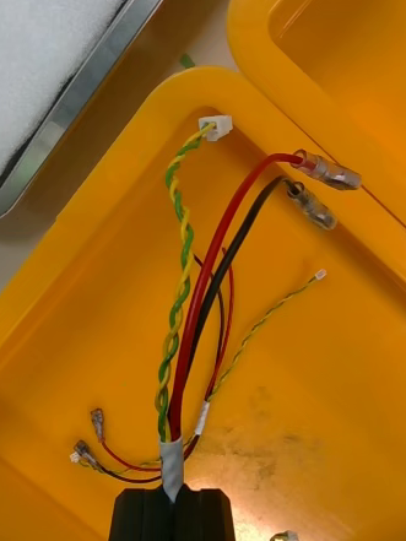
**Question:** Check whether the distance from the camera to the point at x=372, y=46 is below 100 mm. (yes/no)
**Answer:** no

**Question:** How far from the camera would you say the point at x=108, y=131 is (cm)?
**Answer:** ~25.6 cm

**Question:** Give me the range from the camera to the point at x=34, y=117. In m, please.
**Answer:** ~0.246 m

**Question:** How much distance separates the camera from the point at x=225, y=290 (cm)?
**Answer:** ~27.4 cm

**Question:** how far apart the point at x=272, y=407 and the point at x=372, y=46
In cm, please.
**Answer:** ~20.2 cm

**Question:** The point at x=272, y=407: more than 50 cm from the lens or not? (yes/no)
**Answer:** no

